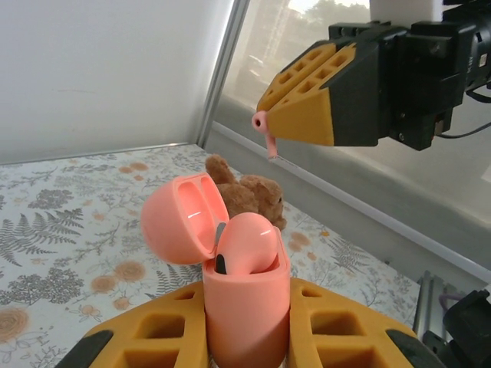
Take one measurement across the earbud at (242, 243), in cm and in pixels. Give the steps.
Real size ≈ 1.4 cm
Edge pixels: (218, 243), (277, 243)
Apparent size = 277 - 218 = 59 px
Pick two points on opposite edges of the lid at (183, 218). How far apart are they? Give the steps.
Real size ≈ 2.0 cm
Edge pixels: (169, 182), (200, 262)
Apparent size = √((200 - 169)² + (262 - 182)²) = 86 px
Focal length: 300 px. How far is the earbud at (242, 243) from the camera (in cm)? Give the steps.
Distance = focal length · real size / apparent size = 300 · 1.4 / 59 = 7.1 cm
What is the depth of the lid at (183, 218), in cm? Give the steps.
Distance = focal length · real size / apparent size = 300 · 2.0 / 86 = 7.0 cm
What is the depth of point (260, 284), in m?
0.06
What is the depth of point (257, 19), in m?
0.85
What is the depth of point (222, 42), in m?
0.87
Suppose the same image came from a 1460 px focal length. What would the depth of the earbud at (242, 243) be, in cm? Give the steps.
Distance = focal length · real size / apparent size = 1460 · 1.4 / 59 = 34.6 cm
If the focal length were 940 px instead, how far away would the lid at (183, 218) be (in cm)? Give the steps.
Distance = focal length · real size / apparent size = 940 · 2.0 / 86 = 21.9 cm
